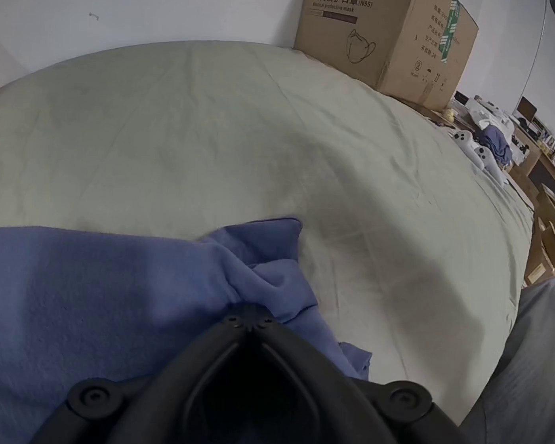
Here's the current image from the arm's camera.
Distance of the spot at pixel (86,260) from camera < 50 mm? Reply YES or NO.
Answer: NO
Which is closer: the spot at pixel (161,149), the spot at pixel (194,88)? Tell me briefly.
Answer: The spot at pixel (161,149), I think.
I'd like the distance from the camera to the spot at pixel (156,28). Tell me briefly.
Answer: Around 590 mm.
What depth does the camera see the spot at pixel (386,188) at? Answer in a sentence.
Answer: It's 228 mm away.
